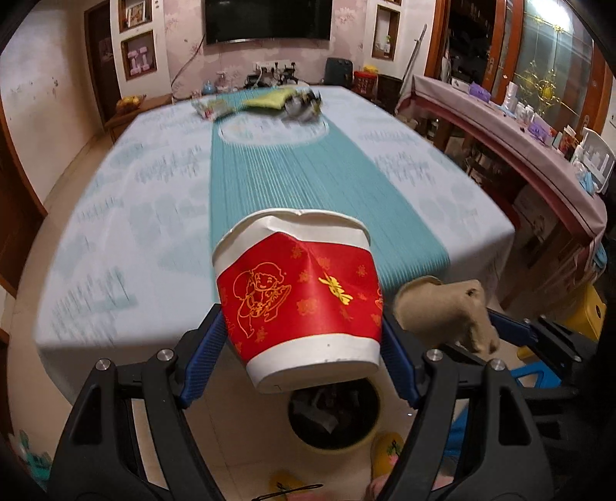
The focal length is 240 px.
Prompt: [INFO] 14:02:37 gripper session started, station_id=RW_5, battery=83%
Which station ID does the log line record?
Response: The log line records the station ID as RW_5.

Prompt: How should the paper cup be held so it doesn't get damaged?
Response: Gently, without squeezing the sides.

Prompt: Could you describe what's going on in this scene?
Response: A black and blue gripper is holding a red and white paper cup with gold designs in front of a long table covered with a pale patterned cloth and a teal strip. A round container sits on the tiled floor below, near someone's feet. A dark screen hangs on the far wall, and a cluttered side table stands on the right.

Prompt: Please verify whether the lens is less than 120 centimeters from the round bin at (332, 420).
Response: yes

